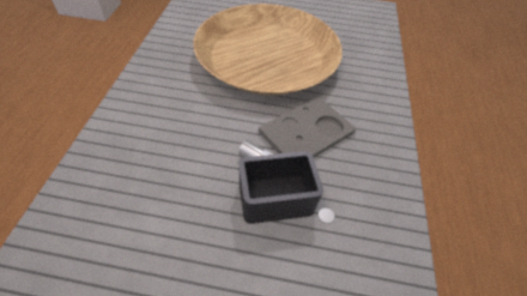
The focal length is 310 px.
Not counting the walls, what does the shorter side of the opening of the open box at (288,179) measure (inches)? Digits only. 2.2
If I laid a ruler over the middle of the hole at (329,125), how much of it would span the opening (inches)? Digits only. 1.8
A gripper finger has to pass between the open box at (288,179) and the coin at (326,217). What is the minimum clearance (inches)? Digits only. 0.2
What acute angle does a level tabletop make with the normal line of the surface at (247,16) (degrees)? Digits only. 43
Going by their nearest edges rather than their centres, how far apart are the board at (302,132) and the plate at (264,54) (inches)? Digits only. 0.8
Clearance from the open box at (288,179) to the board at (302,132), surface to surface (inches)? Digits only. 0.3
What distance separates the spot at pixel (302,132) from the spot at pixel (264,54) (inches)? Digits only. 8.4
